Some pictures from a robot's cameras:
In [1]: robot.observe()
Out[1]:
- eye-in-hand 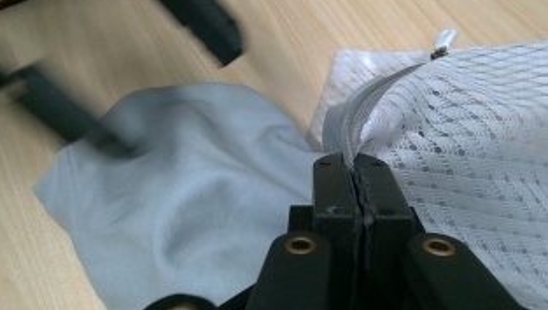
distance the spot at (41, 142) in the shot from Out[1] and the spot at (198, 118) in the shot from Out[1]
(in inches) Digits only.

3.7

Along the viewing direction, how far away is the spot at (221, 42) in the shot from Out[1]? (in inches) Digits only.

6.1

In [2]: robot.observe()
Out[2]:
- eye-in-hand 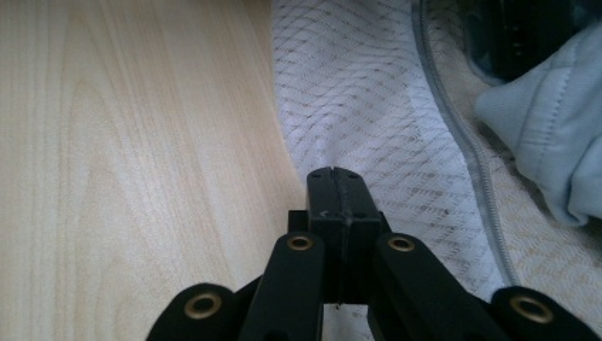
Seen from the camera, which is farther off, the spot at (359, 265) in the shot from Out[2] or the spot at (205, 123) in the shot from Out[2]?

spot at (205, 123) in the shot from Out[2]

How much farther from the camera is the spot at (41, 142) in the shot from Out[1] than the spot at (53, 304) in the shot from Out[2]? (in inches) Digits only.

5.1

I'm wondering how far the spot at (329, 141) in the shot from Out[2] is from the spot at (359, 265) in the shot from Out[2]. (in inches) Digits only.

1.8

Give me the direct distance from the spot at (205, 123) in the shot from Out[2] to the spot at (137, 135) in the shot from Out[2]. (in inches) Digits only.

1.1

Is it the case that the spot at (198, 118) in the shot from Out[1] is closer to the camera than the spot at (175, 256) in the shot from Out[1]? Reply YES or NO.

NO

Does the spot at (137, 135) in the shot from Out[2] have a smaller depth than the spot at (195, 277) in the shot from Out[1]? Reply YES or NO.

YES

